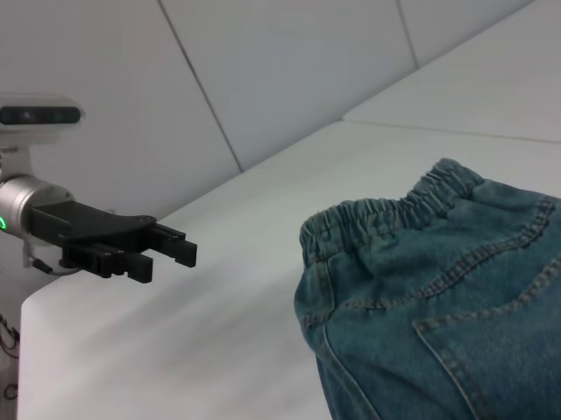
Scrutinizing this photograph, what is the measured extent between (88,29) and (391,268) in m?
0.568

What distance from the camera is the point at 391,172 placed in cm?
64.8

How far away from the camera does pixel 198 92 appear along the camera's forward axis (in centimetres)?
83.8

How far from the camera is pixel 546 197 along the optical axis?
44.3cm

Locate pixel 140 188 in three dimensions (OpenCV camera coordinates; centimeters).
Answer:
(-22.9, -3.6, 83.9)

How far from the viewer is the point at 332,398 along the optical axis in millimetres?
350

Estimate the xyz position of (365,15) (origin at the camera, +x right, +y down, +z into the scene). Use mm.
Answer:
(136, -339, 923)

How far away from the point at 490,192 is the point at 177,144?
1.713 feet

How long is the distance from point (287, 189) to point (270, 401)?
1.311ft

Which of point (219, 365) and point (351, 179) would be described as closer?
point (219, 365)

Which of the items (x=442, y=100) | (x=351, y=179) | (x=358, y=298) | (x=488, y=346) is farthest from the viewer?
(x=442, y=100)

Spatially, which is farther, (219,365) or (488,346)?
(219,365)

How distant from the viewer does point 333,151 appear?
80.6 centimetres

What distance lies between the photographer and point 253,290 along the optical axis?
53.5 centimetres

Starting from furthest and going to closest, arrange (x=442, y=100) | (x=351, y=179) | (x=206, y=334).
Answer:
1. (x=442, y=100)
2. (x=351, y=179)
3. (x=206, y=334)

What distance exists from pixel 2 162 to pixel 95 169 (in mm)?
360

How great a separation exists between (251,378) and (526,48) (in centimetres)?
70.3

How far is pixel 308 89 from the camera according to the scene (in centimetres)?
91.8

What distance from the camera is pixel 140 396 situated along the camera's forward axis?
0.457 metres

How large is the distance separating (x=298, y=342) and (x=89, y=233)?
0.606 ft

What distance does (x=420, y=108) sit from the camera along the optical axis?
0.808 meters

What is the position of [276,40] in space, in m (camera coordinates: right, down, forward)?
(-0.016, -0.278, 0.868)
